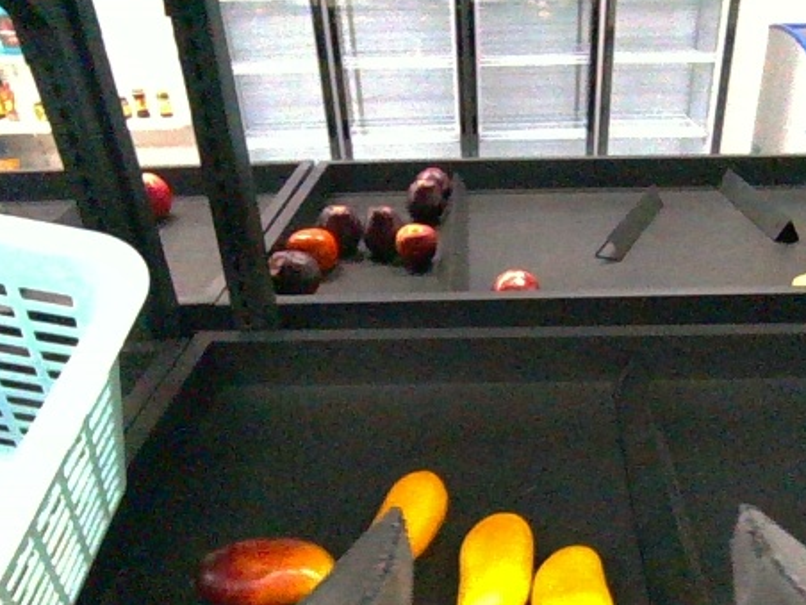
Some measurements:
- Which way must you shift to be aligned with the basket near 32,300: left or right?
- Left.
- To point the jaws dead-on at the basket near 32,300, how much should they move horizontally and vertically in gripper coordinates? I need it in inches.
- 9.7 inches left, then 3.1 inches down.
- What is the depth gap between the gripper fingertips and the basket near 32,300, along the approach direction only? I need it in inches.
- 9.8 inches.
